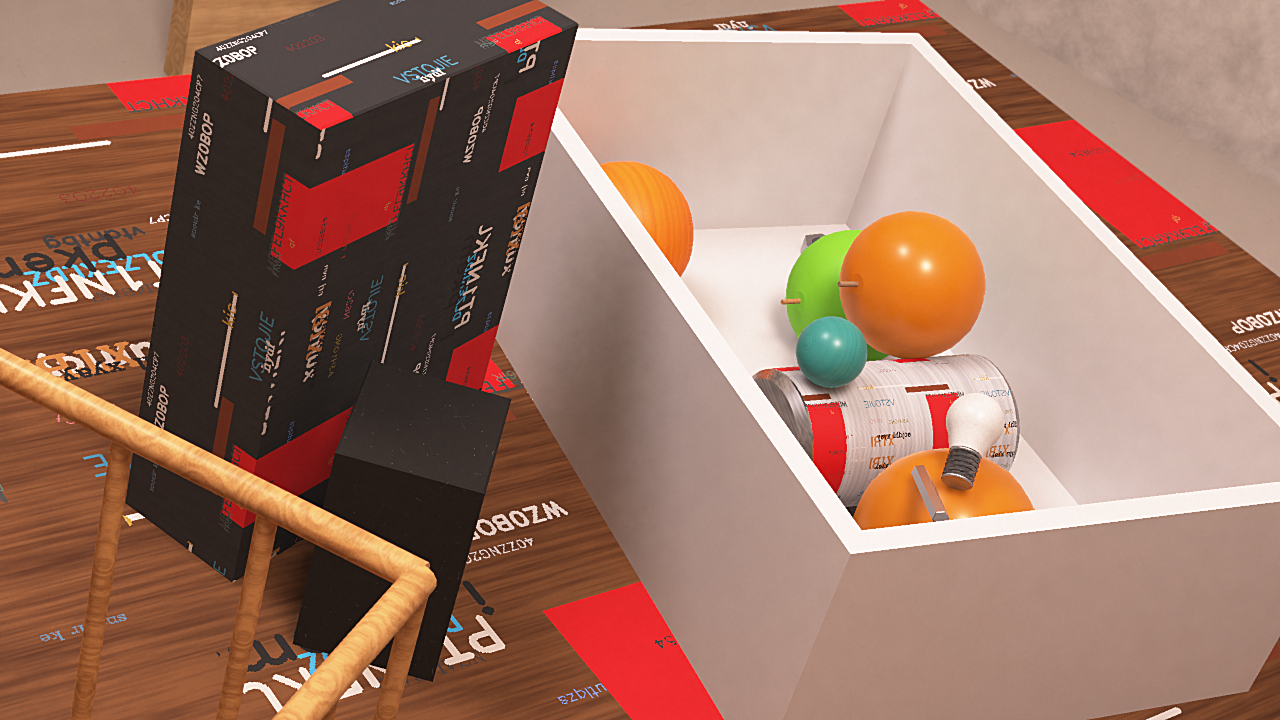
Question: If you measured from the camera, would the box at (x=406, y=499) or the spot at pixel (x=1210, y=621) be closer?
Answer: the box at (x=406, y=499)

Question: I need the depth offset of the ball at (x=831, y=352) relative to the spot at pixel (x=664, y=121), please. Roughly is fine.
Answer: -175 mm

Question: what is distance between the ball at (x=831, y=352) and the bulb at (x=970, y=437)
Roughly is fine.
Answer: 80 mm

